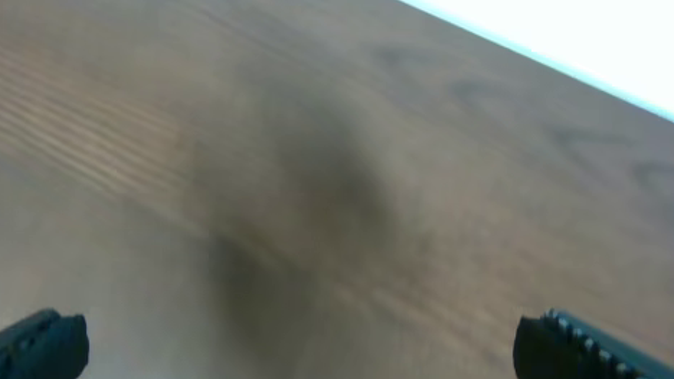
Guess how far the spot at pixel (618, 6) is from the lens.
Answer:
0.472 m
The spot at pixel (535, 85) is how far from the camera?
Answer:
0.525 m
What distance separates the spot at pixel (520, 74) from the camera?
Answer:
0.527 m
